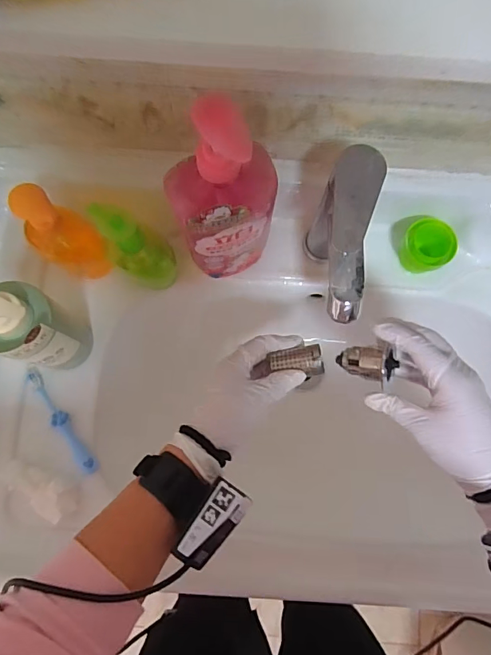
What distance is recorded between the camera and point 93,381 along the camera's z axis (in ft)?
1.763

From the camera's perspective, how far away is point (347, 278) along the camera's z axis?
422 mm

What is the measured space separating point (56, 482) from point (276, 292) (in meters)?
0.350

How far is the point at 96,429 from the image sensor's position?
1.734 ft

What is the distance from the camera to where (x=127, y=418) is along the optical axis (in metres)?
0.553

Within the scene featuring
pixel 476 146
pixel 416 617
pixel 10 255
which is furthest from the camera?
pixel 416 617

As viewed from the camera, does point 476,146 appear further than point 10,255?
No

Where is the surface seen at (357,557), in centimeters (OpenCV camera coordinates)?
(15.5, 31.8, 60.1)

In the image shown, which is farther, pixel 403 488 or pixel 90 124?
pixel 403 488

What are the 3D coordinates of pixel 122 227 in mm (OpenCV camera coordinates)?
(-110, -90, 392)

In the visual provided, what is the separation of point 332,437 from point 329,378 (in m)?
0.088

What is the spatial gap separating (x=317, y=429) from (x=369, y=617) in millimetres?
821

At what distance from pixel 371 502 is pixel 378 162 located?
0.467m

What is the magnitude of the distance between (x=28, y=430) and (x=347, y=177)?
448 millimetres

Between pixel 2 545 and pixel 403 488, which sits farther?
pixel 403 488

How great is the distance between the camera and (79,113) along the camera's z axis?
0.443 metres

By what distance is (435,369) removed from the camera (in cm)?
34.8

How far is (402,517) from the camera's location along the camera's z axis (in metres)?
0.603

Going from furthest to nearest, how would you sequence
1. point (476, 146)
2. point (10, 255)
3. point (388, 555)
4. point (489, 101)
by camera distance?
point (388, 555) > point (10, 255) > point (476, 146) > point (489, 101)

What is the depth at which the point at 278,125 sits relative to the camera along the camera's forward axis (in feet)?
1.419

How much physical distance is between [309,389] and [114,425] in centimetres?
29.4

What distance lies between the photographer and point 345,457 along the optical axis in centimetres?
64.5

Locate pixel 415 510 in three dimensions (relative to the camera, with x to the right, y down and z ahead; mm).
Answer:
(231, 249, 595)
